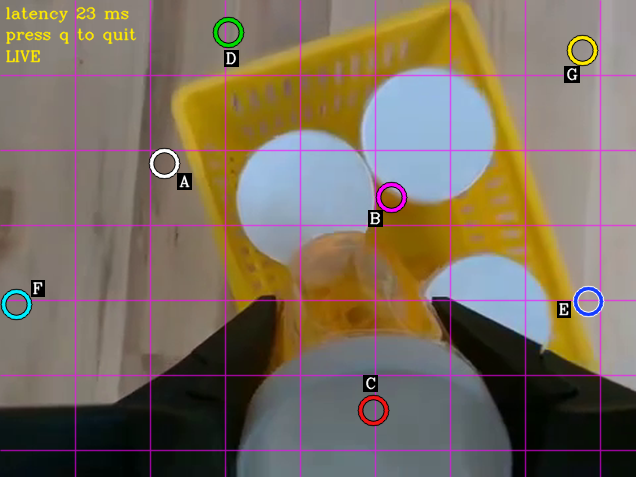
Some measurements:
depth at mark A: 20.7 cm.
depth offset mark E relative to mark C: 14.8 cm.
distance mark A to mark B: 11.9 cm.
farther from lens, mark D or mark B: Mark D.
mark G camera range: 21.4 cm.
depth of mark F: 20.3 cm.
